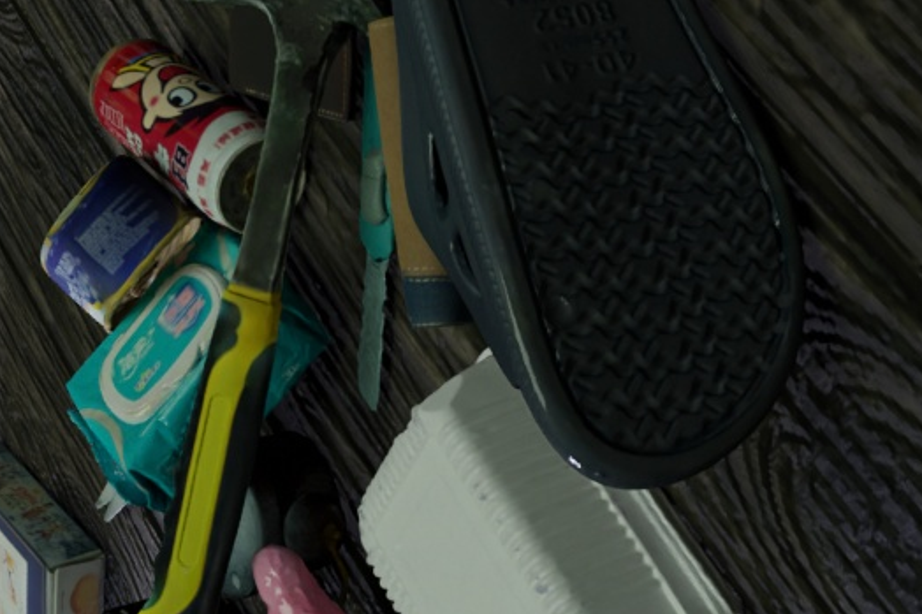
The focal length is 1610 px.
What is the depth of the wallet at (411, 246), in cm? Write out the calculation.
Edges: (370, 25), (447, 326)
Actual span ≈ 12.0 cm
Span in the image = √((447 − 370)² + (326 − 25)²) = 311 px
Depth = focal length × actual span ÷ span in the image = 1610 × 12.0 ÷ 311 = 62.1 cm
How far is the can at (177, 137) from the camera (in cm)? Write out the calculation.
Edges: (97, 66), (253, 193)
Actual span ≈ 10.0 cm
Span in the image = √((253 − 97)² + (193 − 66)²) = 201 px
Depth = focal length × actual span ÷ span in the image = 1610 × 10.0 ÷ 201 = 80.1 cm
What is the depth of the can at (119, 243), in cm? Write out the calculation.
Edges: (165, 184), (65, 293)
Actual span ≈ 7.7 cm
Span in the image = √((165 − 65)² + (293 − 184)²) = 148 px
Depth = focal length × actual span ÷ span in the image = 1610 × 7.7 ÷ 148 = 83.8 cm
